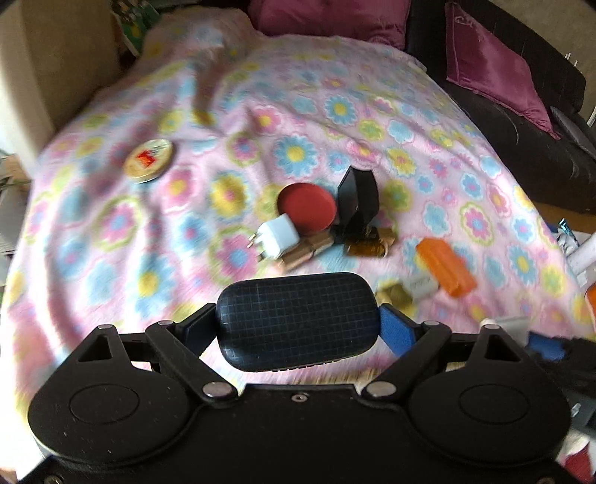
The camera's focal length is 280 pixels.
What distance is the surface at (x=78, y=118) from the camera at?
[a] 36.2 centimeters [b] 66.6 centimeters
[a]
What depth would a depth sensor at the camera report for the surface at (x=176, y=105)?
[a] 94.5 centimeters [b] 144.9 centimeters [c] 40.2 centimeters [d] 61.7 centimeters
[c]
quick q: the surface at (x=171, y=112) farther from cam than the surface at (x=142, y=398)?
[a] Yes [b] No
[a]
